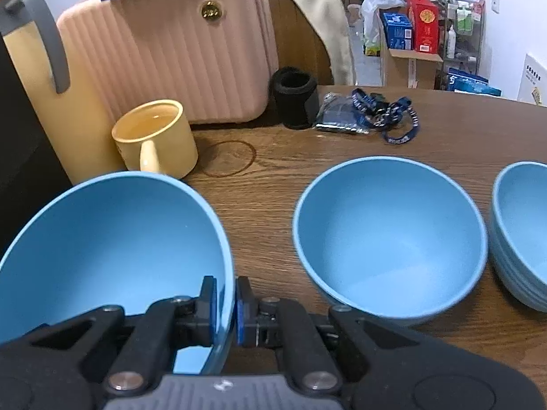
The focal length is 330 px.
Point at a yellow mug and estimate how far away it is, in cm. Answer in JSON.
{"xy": [157, 140], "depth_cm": 36.8}
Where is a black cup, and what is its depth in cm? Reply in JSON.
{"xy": [294, 95], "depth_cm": 40.4}
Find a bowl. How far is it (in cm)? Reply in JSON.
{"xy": [108, 246], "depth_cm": 19.6}
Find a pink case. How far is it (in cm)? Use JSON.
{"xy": [170, 51], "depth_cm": 39.8}
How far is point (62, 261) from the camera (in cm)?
18.3
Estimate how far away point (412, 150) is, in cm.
36.8
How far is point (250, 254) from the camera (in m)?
0.316
